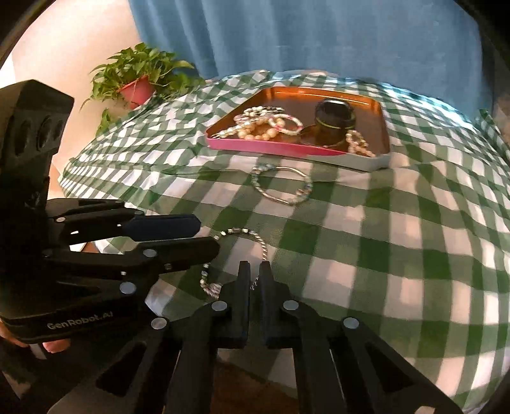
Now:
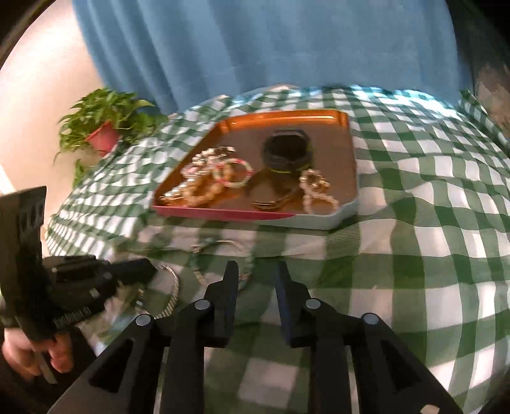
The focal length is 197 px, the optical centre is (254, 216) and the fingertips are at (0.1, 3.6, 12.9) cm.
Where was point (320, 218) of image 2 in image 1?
[365, 159]
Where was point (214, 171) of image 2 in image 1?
[270, 120]
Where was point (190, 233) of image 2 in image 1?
[249, 161]
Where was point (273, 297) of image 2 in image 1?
[330, 209]
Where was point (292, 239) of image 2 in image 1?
[342, 172]
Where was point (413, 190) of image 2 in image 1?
[430, 162]
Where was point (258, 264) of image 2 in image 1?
[315, 186]
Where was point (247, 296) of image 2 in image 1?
[307, 207]
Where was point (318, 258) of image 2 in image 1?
[363, 187]
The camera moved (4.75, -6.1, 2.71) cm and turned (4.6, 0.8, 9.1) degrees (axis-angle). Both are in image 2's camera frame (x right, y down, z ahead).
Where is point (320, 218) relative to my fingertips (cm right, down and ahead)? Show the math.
Same point in image 1: (365, 159)
Lens distortion: too large to triangulate
Depth by eye ≈ 14.4 cm
Right of the camera ≈ 5.1 cm
Down from the camera ≈ 0.2 cm
Offset = (right, down, depth) − fingertips = (5.1, 0.2, 14.4) − (0.1, 3.6, 12.9) = (5.0, -3.4, 1.5) cm
Between the fingers? no
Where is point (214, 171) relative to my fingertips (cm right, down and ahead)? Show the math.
Same point in image 1: (270, 120)
Lens distortion: small
Corrected for the turn = (270, 120) rotated by (-4.6, -0.8, -9.1) degrees = (253, 138)
Disparity in x = 253 − 214 = 39 px
Pixels from centre = 253 − 254 = -1 px
Depth = (focal length × move right − pixels from centre × move ahead) ÷ disparity = (197 × 4.75 − (-1) × 2.71) ÷ 39 = (935.75 − (-2.71)) ÷ 39 = 938.46 ÷ 39 = 24.1 cm
Right of the camera ≈ -4.9 cm
Down from the camera ≈ -5.7 cm
Offset = (right, down, depth) − fingertips = (-4.9, -5.7, 24.1) − (0.1, 3.6, 12.9) = (-5.0, -9.3, 11.2) cm
Between the fingers? no
